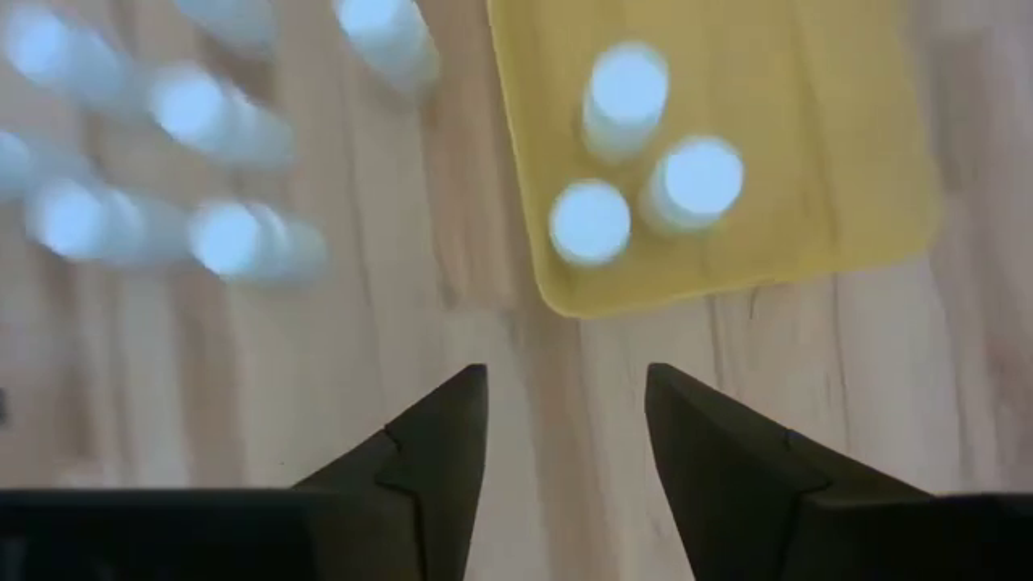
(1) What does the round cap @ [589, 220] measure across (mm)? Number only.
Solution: 36
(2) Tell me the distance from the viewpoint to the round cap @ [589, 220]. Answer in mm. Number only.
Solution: 242
